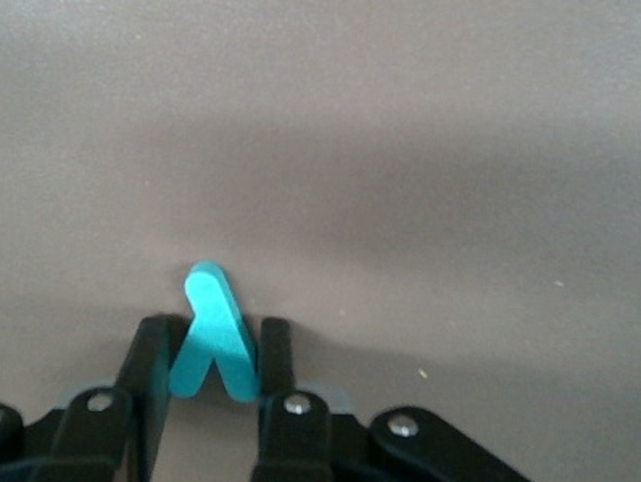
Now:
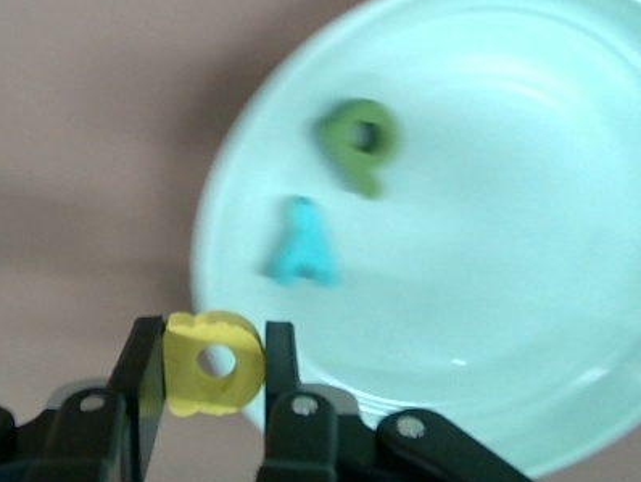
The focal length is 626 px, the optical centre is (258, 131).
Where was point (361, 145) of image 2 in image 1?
out of view
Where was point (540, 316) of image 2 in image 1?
out of view
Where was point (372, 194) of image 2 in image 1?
out of view
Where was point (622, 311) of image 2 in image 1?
out of view
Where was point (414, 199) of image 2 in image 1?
out of view
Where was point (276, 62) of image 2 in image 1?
out of view
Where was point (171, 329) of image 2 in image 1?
moved
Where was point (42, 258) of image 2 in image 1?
out of view
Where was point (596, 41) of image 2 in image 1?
out of view
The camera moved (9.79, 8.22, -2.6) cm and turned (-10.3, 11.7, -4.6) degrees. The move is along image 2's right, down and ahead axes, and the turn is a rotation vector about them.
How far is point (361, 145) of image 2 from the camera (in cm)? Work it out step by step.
Same point in image 1: out of view, so can't triangulate
Depth by eye ~ 21.8 cm
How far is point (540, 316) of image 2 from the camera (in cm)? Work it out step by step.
Same point in image 1: out of view, so can't triangulate
Depth by eye ~ 24.7 cm
